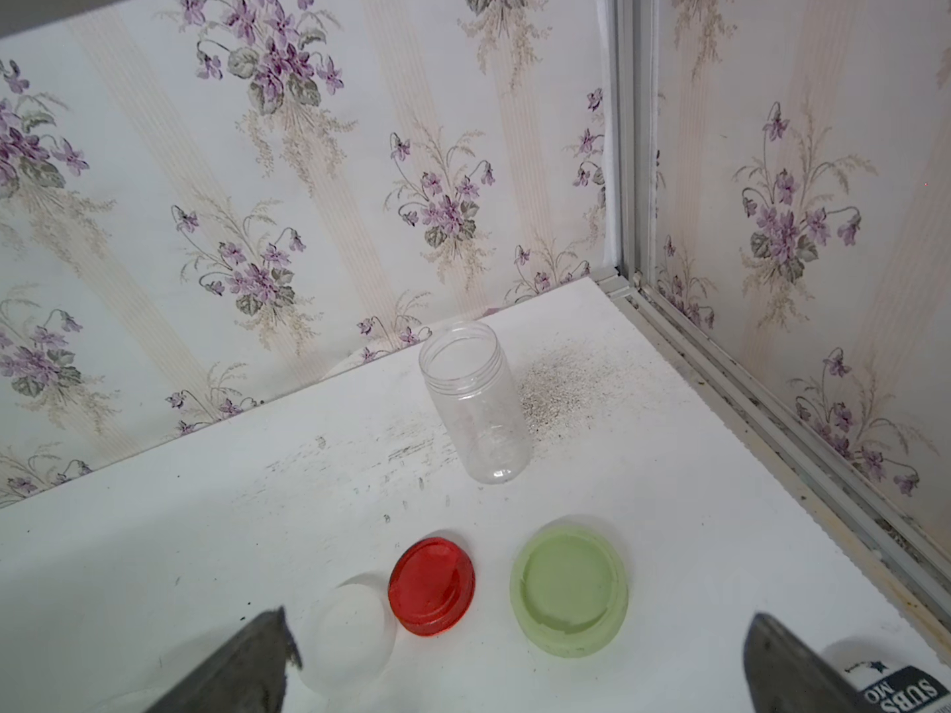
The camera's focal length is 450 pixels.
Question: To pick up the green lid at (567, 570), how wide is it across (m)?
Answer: 0.079 metres

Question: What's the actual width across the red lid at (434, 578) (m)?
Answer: 0.064 metres

